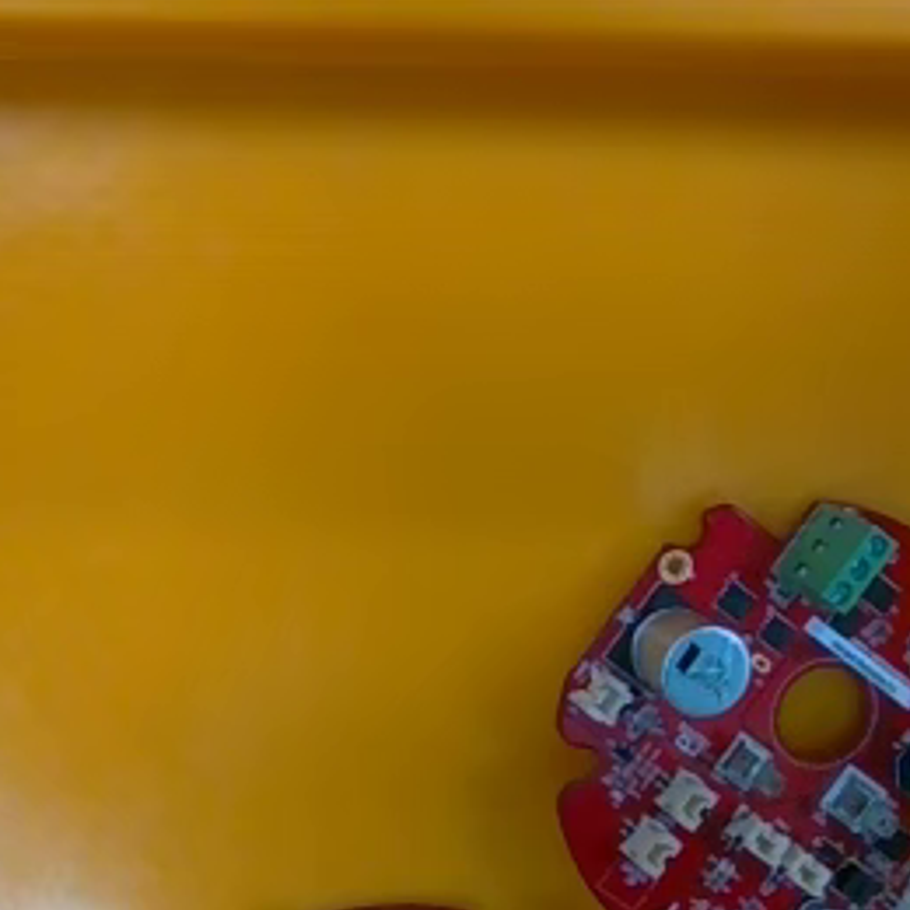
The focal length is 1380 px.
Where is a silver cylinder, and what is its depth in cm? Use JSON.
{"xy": [698, 670], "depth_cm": 23.1}
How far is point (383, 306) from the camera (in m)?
0.235
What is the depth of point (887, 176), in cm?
23.2
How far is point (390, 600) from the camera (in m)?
0.251
